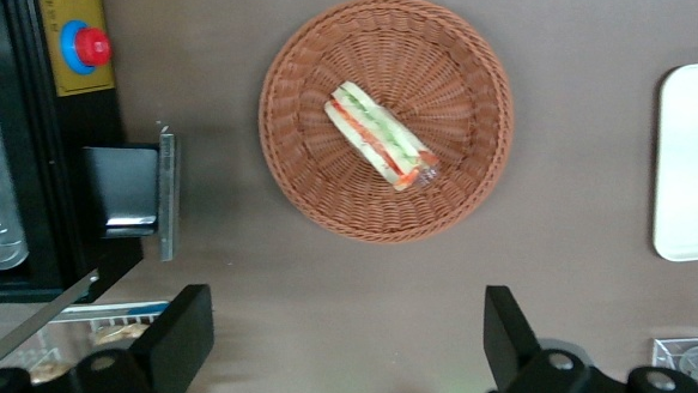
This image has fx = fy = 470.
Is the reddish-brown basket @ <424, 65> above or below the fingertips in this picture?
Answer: Above
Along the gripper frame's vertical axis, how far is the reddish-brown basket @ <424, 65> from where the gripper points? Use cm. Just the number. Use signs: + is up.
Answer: 7.9
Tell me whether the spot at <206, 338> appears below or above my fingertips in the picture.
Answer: Below
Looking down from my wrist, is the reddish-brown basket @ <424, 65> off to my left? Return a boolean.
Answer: False
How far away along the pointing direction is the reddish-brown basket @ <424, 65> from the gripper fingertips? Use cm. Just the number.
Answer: 41.4
